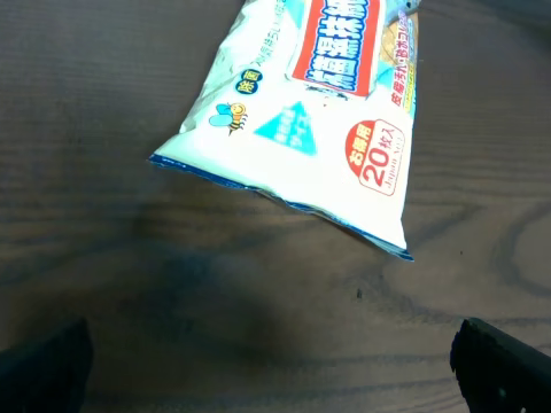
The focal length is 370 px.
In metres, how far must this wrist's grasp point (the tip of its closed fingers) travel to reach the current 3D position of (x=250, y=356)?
0.077

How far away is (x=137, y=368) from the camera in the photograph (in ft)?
0.490

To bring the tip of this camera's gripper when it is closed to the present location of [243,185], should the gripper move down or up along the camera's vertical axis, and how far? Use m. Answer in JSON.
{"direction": "up", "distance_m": 0.044}

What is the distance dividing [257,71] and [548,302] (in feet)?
0.729

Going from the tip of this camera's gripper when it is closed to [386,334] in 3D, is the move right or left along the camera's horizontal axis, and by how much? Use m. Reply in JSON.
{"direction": "right", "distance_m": 0.058}

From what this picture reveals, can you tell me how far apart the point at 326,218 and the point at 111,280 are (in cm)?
11.2

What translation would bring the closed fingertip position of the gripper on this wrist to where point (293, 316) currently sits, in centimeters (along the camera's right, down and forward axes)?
(1.1, 1.8, 8.3)

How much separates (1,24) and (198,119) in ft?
0.409

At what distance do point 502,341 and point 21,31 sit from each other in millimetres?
252

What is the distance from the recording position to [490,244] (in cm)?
23.5

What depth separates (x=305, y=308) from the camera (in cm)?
18.2

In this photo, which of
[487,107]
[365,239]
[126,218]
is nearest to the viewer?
[126,218]

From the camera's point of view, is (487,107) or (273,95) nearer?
(273,95)

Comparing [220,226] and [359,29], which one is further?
[359,29]

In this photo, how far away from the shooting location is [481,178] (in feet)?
0.844

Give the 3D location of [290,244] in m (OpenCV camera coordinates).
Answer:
(0.008, 0.020, 0.193)

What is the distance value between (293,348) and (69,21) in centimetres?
21.6

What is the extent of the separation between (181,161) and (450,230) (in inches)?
6.52

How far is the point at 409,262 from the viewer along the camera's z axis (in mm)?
211

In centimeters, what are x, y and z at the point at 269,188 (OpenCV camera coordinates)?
(-0.3, -0.8, 17.9)

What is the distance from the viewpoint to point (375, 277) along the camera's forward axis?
0.658 ft

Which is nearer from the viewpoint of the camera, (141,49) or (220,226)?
(220,226)

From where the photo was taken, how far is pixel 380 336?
18.7cm

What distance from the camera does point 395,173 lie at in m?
0.191

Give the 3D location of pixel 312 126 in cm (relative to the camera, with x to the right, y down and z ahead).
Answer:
(1.9, -4.0, 18.7)

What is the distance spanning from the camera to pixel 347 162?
0.186m

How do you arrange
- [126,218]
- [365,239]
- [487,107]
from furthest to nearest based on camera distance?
1. [487,107]
2. [365,239]
3. [126,218]
